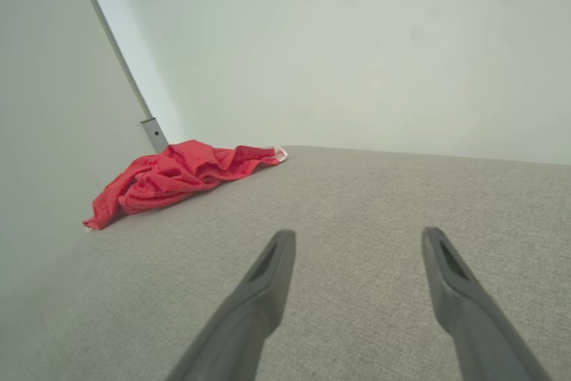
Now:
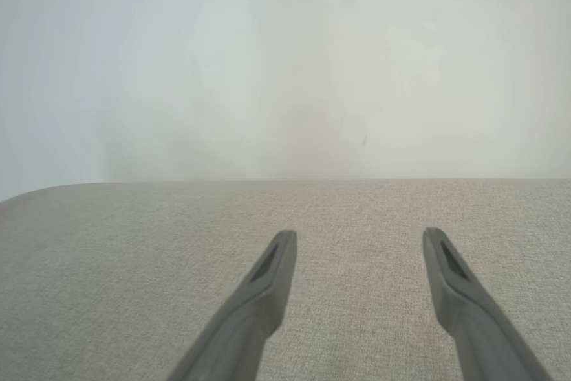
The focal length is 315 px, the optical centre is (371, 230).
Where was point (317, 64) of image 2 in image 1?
[563, 33]
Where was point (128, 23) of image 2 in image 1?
out of view
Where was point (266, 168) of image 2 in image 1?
[468, 147]
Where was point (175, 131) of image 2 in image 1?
[384, 105]
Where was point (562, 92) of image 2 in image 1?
out of view
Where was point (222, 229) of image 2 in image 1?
[489, 206]
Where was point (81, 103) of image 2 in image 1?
[305, 76]
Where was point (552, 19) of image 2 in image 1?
out of view
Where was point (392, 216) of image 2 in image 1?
out of view
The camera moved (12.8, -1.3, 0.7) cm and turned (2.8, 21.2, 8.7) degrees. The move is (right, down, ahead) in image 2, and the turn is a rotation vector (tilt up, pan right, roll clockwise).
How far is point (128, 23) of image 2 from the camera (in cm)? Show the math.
Match in image 1: out of view, so can't triangulate
Depth ≈ 47.9 cm
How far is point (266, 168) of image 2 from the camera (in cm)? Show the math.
Match in image 1: (468, 147)
Lens distortion: small
With the camera's turn undone = (468, 147) rotated by (-2.8, -21.2, -8.7) degrees = (337, 162)
Parallax in x = 337 - 266 = 71 px
Pixels from centre = 337 - 371 = -34 px
Depth = (focal length * move right - pixels from centre * move ahead) / parallax = (315 * 12.8 - (-34) * 0.7) / 71 = (4032 - (-23.8)) / 71 = 4055.8 / 71 = 57.1 cm
